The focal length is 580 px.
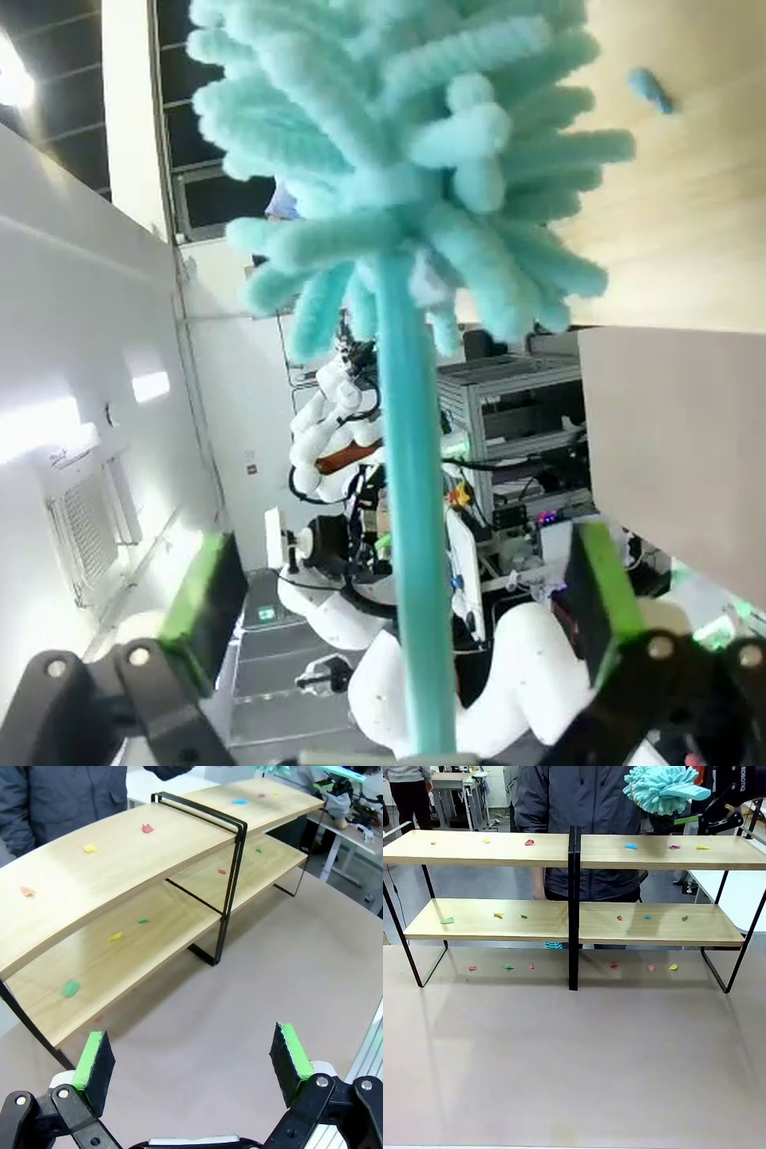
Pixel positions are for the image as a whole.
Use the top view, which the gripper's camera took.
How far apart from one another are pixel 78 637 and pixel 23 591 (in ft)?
1.593

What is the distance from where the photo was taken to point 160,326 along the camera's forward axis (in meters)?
5.087

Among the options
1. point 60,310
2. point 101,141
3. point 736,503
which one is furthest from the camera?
point 101,141

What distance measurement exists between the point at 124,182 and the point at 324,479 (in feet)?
13.748

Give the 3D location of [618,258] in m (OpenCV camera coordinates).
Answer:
(0.104, -0.056, 0.237)

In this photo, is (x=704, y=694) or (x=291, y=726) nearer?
(x=704, y=694)

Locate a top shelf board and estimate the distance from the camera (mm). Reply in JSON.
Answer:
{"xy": [763, 191], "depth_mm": 143}

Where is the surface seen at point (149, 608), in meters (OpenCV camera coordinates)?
(-1.437, 1.382, 3.152)

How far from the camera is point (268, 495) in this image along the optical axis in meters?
6.237

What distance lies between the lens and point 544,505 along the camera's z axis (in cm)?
241.7

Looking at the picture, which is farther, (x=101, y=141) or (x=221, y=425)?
(x=221, y=425)

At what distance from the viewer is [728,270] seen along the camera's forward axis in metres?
0.168

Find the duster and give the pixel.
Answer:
(412, 144)

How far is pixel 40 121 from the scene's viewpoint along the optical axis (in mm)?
4493

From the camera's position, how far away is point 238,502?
6186mm

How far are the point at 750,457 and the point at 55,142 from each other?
5931 millimetres

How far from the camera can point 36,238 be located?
9.101 ft

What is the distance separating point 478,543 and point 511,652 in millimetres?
1609

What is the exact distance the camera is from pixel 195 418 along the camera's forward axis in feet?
18.974
